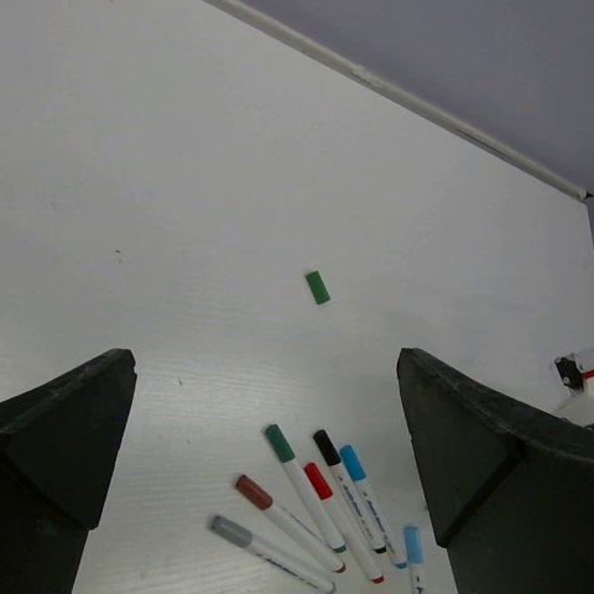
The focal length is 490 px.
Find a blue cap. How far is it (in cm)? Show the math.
Pixel: (350, 460)
Edges: (344, 446), (359, 479)
Apparent size = sqrt((359 - 344)^2 + (479 - 446)^2) = 36 px
Actual size: about 3.1 cm
Depth = focal length * actual size / apparent size = 490 * 3.1 / 36 = 42.2 cm
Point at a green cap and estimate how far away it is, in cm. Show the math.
Pixel: (282, 448)
Edges: (269, 425), (289, 460)
Apparent size = sqrt((289 - 269)^2 + (460 - 425)^2) = 40 px
Actual size: about 3.2 cm
Depth = focal length * actual size / apparent size = 490 * 3.2 / 40 = 39.2 cm
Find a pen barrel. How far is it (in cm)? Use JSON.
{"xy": [276, 514], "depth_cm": 37.4}
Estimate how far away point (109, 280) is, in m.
0.35
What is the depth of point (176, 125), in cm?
40.8
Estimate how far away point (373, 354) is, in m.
0.47
